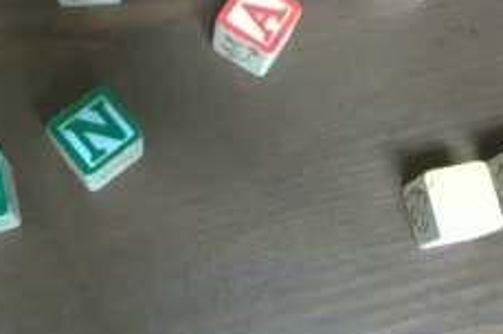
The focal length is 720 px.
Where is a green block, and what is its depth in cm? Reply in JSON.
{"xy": [95, 130], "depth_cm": 28.9}
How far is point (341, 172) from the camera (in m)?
0.330
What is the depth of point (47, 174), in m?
0.308
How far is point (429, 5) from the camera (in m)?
0.370
